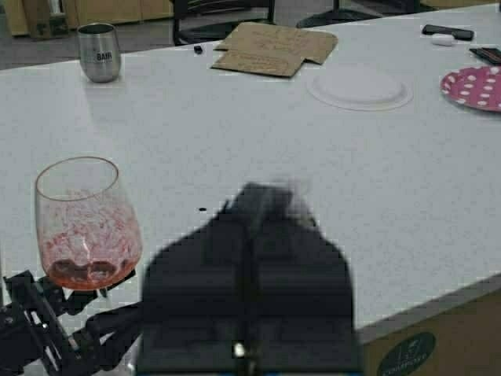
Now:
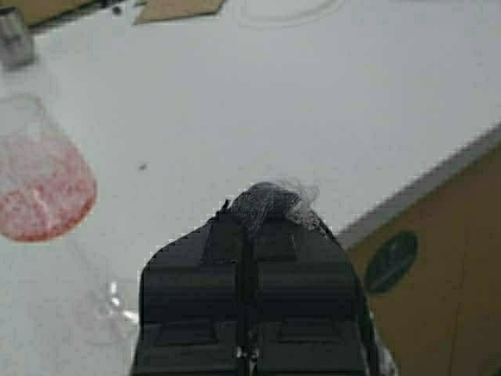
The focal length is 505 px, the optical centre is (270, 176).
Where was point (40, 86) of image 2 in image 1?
[118, 106]
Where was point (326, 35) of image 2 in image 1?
[389, 127]
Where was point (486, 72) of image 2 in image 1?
out of view
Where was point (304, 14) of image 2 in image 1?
[371, 101]
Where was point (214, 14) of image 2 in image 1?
[289, 78]
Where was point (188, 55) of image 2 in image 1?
[258, 112]
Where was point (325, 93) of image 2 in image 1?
[380, 184]
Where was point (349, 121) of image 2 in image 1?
[398, 217]
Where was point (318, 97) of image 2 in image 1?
[373, 186]
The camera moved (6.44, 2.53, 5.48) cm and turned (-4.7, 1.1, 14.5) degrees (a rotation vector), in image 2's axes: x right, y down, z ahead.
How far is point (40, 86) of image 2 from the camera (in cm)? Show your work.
Same point in image 1: (118, 106)
Lens distortion: small
With the camera's turn undone = (118, 106) rotated by (4.7, -1.1, -14.5) degrees = (87, 106)
Disparity in x = 87 - 40 = 47 px
Pixels from centre = 87 - 270 = -183 px
Depth = (focal length * move right - pixels from centre * move ahead) / disparity = (505 * 6.44 - (-183) * 5.48) / 47 = (3252.2 - (-1002.84)) / 47 = 4255.04 / 47 = 90.5 cm
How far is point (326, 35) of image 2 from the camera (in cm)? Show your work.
Same point in image 1: (389, 127)
Lens distortion: small
With the camera's turn undone = (389, 127) rotated by (4.7, -1.1, -14.5) degrees = (359, 58)
Disparity in x = 359 - 326 = 33 px
Pixels from centre = 359 - 270 = 89 px
Depth = (focal length * move right - pixels from centre * move ahead) / disparity = (505 * 6.44 - 89 * 5.48) / 33 = (3252.2 - 487.72) / 33 = 2764.48 / 33 = 83.8 cm
